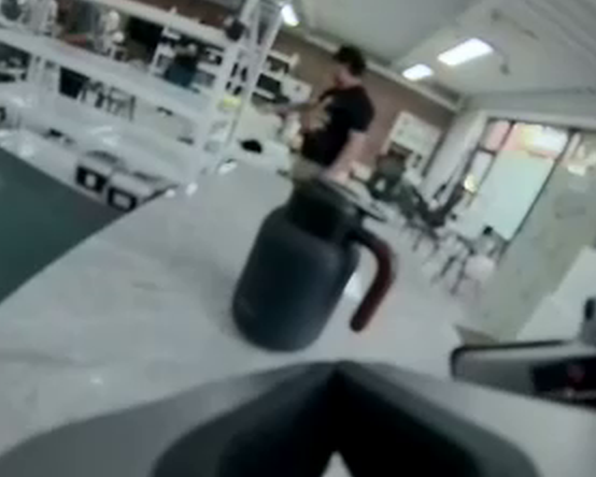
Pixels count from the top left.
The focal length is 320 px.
- How much is the distance from the surface at column 211, row 16 to the surface at column 519, row 13, in m? Answer in JSON.
- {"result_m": 4.68}
- how far is the surface at column 483, row 248 from the surface at column 491, row 155 in real life
(in m) Answer in JSON.
- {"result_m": 2.16}
- Of the surface at column 515, row 218 and the surface at column 491, row 155, which sits deeper in the scene? Answer in JSON.
- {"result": "surface at column 491, row 155"}
- Tell me the distance from the viewpoint to the surface at column 549, row 172. (in m) Answer in JSON.
- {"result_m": 3.47}
- What is the depth value of the surface at column 508, row 267, in m? Answer in JSON.
- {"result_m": 2.90}
- depth from camera for the surface at column 211, row 16
(in m) Answer in JSON.
- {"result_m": 4.67}
- Work out which of the surface at column 519, row 13 and the surface at column 483, row 248 is closer to the camera. Answer in JSON.
- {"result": "surface at column 519, row 13"}
